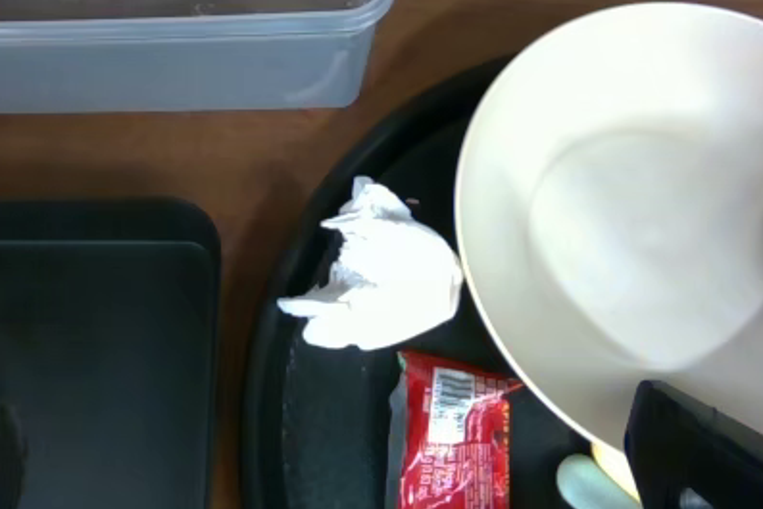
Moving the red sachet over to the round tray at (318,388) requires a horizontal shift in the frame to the left.
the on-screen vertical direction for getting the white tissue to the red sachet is down
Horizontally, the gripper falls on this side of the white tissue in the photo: left
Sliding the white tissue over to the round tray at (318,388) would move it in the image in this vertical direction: down.
